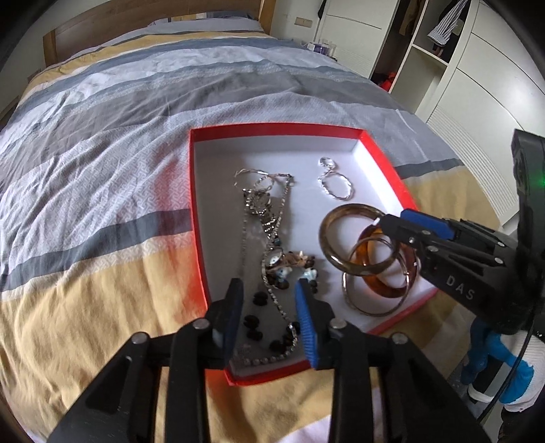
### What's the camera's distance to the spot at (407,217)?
16.6 cm

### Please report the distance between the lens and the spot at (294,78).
36.5 cm

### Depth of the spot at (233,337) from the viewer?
8.1 cm

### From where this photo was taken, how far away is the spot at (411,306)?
13.4 cm

